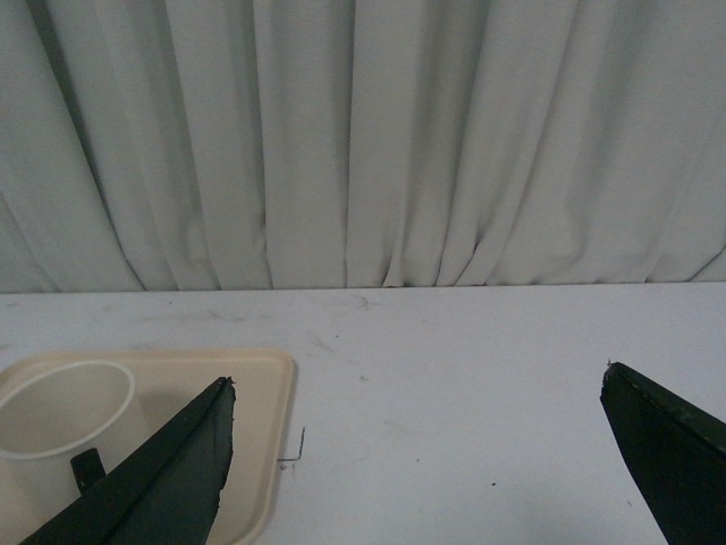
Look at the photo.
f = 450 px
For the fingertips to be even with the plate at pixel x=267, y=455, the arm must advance 18 cm.
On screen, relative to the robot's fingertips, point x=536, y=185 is higher.
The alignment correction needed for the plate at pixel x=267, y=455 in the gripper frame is 9 cm left and 26 cm down.
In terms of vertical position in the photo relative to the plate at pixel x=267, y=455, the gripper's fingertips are further up.
